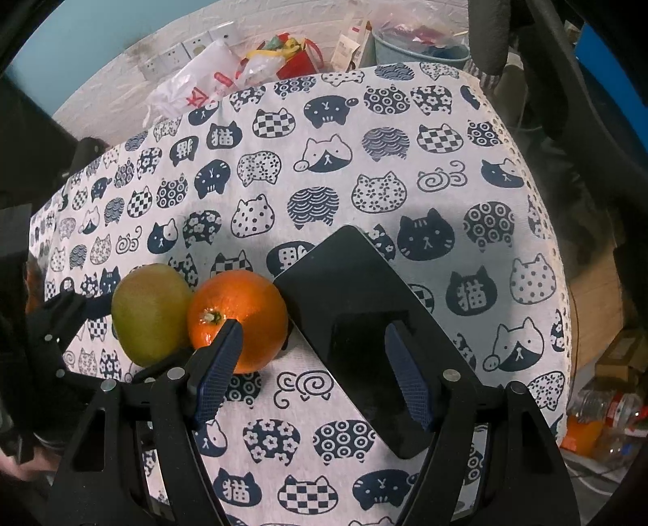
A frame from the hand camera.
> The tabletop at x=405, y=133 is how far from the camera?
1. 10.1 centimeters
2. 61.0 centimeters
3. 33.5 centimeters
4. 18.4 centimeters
4
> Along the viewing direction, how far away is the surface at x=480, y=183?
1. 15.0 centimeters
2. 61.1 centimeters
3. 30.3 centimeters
1
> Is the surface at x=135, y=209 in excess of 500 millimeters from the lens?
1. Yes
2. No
2
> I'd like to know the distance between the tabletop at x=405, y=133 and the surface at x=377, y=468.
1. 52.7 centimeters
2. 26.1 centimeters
2
